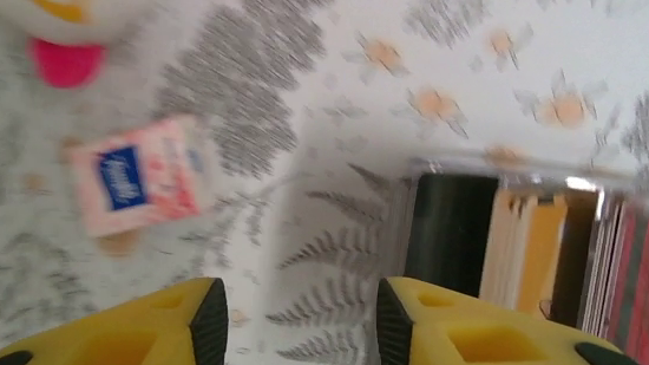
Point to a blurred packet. x=136, y=187
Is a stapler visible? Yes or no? No
